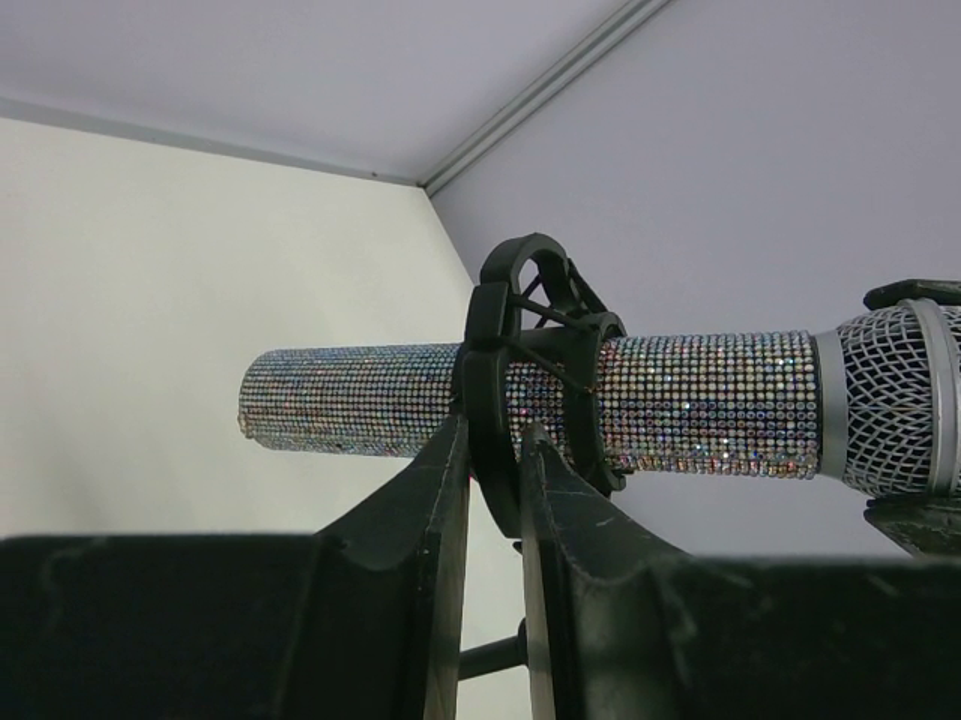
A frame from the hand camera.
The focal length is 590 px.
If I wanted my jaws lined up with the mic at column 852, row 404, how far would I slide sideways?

right by 8.3 centimeters

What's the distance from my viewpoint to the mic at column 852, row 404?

13.4 centimeters

